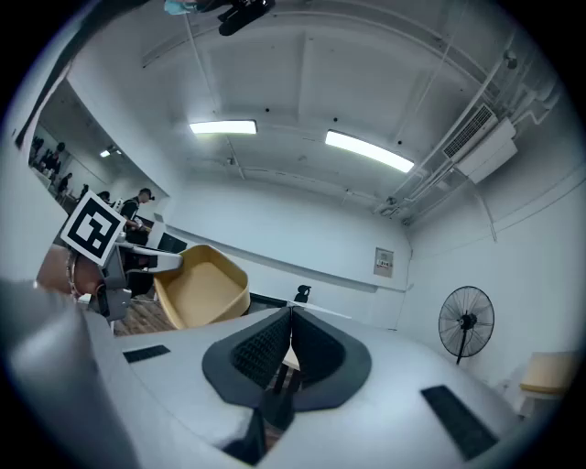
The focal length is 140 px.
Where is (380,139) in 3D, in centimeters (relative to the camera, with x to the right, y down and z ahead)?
(136.9, -151.5, 169.6)

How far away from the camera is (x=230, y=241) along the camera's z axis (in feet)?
8.490

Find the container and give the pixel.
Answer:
[197, 289]

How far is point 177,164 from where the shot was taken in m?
2.508

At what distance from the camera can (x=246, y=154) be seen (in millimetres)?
2648

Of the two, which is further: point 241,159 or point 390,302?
point 241,159

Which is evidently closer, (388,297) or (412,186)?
(412,186)

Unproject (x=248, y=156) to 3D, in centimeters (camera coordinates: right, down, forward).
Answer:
(-97.0, -173.8, 268.2)

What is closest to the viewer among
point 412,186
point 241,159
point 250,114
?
point 250,114

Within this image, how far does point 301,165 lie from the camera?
2631 mm

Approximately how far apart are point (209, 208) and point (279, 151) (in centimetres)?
195.1

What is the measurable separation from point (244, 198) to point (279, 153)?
1215 millimetres

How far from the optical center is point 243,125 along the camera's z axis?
1.535 metres

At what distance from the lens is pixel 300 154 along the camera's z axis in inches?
93.83

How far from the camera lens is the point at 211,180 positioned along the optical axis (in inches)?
119.14

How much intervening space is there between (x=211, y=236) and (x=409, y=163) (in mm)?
3583

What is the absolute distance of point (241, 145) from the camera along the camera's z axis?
2.442 m

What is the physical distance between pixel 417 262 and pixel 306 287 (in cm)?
244.8
